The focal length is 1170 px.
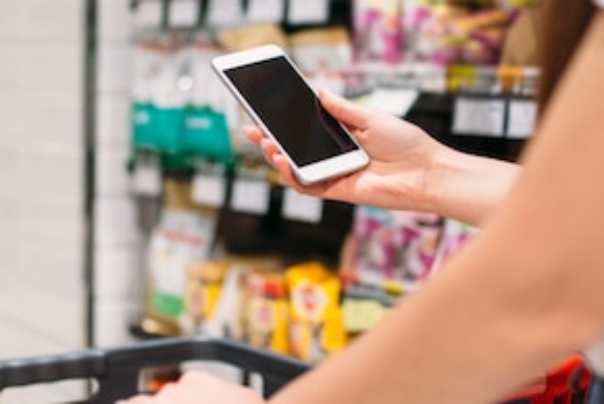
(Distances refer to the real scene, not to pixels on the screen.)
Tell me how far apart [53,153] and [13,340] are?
54 cm

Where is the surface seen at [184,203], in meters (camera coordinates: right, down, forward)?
(-0.27, 0.00, 2.68)

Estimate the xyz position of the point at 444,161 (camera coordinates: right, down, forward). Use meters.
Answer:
(0.14, -0.04, 1.14)

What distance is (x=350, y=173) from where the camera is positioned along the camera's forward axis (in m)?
1.18

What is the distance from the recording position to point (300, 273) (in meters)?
2.27

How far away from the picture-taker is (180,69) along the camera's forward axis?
254cm

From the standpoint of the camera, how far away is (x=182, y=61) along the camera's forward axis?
8.35 feet

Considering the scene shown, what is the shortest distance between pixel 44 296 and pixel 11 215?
0.84ft

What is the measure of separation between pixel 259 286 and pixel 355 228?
254mm

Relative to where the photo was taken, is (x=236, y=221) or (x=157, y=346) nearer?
(x=157, y=346)

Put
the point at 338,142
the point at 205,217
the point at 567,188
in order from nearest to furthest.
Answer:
1. the point at 567,188
2. the point at 338,142
3. the point at 205,217

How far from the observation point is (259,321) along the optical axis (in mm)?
2344

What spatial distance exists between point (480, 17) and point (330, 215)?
2.41 ft

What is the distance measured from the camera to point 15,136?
9.78 ft

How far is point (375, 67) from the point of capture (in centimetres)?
208

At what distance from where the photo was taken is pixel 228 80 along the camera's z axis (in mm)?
1143

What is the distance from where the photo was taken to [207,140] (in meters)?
2.42

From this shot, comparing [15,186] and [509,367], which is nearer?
[509,367]

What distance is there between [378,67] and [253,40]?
1.21 feet

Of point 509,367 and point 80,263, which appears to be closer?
point 509,367

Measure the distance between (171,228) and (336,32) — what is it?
25.7 inches

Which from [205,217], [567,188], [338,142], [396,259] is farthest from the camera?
[205,217]

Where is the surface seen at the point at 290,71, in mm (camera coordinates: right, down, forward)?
(-12, -132, 1180)
